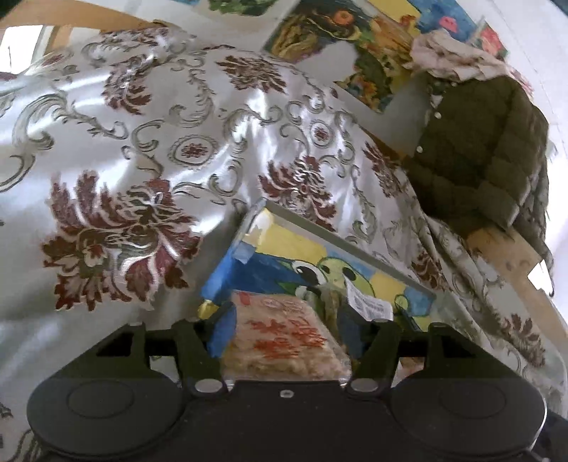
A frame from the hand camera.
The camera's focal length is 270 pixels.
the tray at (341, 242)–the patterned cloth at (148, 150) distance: 0.300 meters.
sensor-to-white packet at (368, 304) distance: 0.302 meters.
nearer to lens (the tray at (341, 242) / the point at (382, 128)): The tray at (341, 242).
